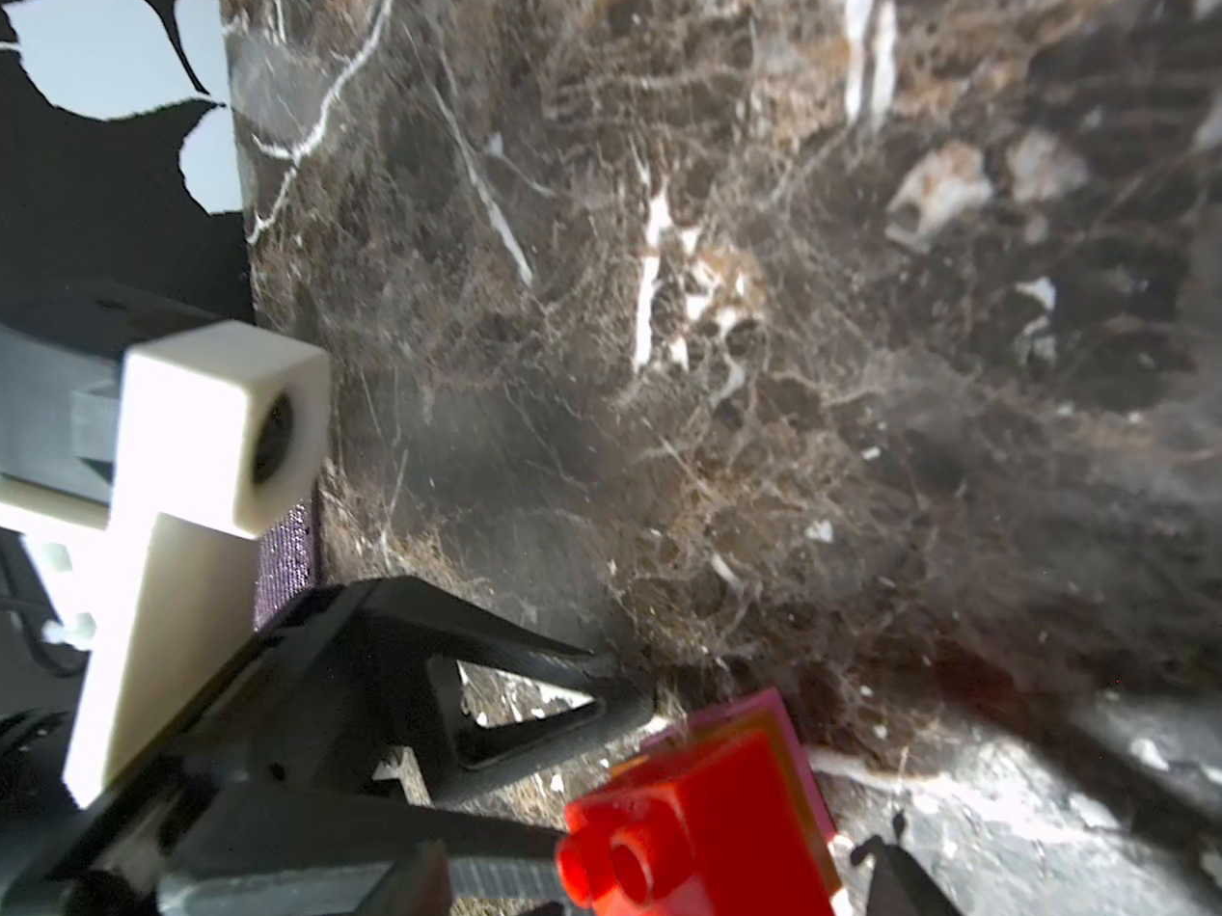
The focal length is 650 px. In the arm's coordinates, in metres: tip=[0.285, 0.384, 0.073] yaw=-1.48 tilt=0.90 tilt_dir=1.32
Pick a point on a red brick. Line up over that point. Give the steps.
Red brick: at (726, 894)
Spot straight below the gripper: (754, 804)
Offset right in the picture: about 0.002 m
Offset up in the picture: about -0.011 m
Picture right, in the arm's axes = (cos(yaw), sin(yaw)) = (cos(-1.48), sin(-1.48)) = (0.091, -0.996)
Picture up, in the arm's axes = (-sin(yaw), cos(yaw)) = (0.996, 0.091)
Move = offset right * picture right + offset up * picture up = 0.002 * (0.091, -0.996) + (-0.011) * (0.996, 0.091) = (-0.011, -0.003) m
Target = tip + move = (0.285, 0.384) + (-0.011, -0.003) = (0.274, 0.381) m
Length of the move = sqrt((-0.011)^2 + (-0.003)^2) = 0.011 m
Lined up before moving (within 0.02 m)? 0.011 < 0.02, so yes
